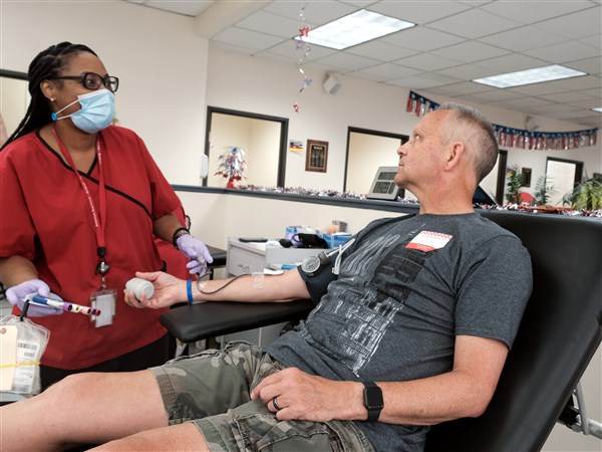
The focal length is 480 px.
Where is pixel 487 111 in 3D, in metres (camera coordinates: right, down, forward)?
(2.93, -1.79, 7.52)

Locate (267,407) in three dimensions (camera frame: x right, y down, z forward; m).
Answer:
(-0.06, 0.34, 0.91)

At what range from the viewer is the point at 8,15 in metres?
3.97

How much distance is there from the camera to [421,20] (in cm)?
417

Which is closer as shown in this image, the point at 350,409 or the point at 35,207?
the point at 350,409

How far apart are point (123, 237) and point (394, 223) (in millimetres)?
758

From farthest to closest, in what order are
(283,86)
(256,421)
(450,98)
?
1. (450,98)
2. (283,86)
3. (256,421)

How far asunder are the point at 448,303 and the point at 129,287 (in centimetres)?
79

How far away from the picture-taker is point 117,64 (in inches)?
175

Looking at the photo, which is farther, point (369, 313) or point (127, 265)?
point (127, 265)

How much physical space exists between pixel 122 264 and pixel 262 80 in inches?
186

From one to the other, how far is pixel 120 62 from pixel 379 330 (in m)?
4.27

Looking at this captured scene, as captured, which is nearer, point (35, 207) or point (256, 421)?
point (256, 421)

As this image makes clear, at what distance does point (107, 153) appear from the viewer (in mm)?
1395

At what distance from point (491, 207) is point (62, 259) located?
1.50 metres

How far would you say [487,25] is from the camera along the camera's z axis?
4.18m

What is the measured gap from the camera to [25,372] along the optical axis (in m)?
0.89

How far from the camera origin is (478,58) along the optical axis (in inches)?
203

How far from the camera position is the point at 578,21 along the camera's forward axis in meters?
3.95

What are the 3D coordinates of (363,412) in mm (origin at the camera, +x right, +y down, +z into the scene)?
(114, 337, 865)

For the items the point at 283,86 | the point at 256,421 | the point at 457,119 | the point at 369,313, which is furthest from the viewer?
the point at 283,86

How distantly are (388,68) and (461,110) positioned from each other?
15.8 feet

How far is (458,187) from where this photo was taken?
123cm
